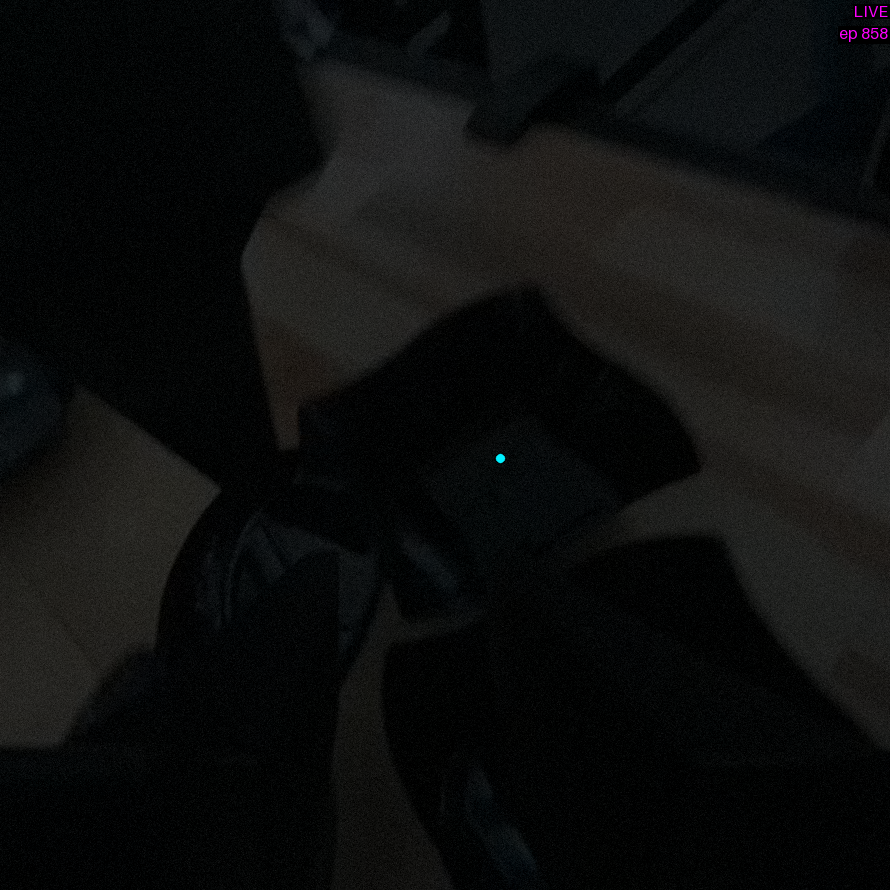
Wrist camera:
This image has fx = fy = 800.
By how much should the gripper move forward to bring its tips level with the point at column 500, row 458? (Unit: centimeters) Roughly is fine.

14

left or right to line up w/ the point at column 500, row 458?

right

